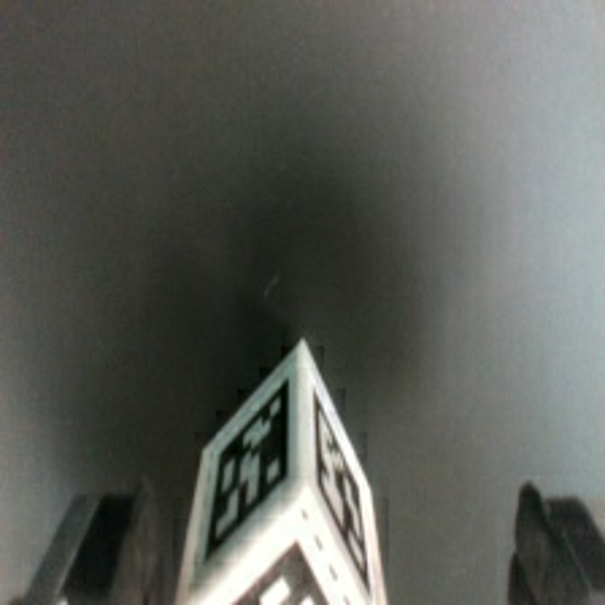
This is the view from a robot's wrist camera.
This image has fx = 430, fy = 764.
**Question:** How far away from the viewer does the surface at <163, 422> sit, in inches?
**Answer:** 4.1 inches.

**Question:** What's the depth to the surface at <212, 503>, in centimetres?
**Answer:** Roughly 9.2 centimetres from the viewpoint.

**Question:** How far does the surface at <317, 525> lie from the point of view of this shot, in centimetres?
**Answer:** That's 7.6 centimetres.

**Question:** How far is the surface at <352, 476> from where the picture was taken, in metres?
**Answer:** Somewhere near 0.102 metres.

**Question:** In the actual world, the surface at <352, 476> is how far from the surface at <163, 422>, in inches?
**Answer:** Somewhere around 1.8 inches.

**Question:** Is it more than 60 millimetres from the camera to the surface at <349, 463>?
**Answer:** Yes.

